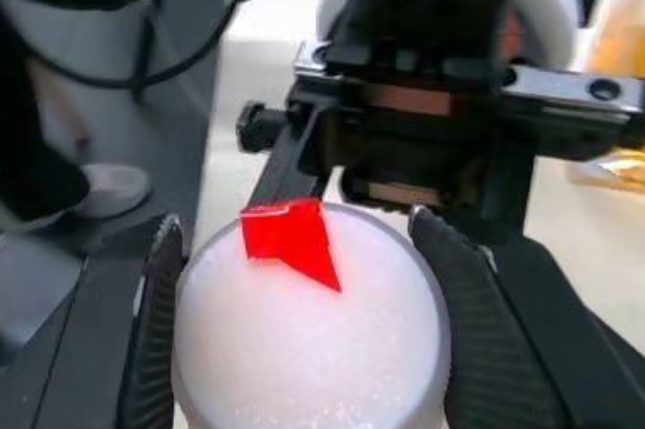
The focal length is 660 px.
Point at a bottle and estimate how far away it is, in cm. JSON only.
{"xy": [308, 383], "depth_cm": 7.9}
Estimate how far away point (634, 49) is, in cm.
27.4
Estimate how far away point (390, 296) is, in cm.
8.5
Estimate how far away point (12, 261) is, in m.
0.432
